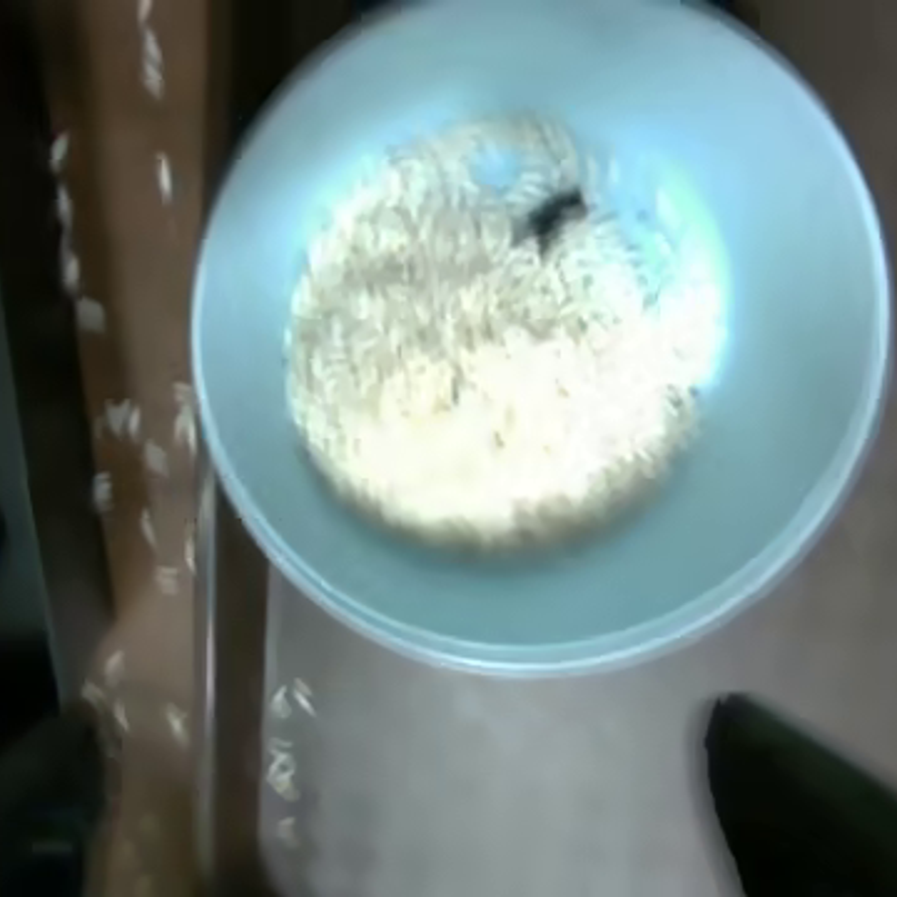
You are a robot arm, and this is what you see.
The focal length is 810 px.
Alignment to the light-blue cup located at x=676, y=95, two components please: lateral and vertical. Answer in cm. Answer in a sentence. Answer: The horizontal and vertical correction to target the light-blue cup is 5.0cm right and 6.5cm up.
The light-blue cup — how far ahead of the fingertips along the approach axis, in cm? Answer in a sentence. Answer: Depth-wise, along the approach, the light-blue cup lies in front of the fingers by 9.0cm.
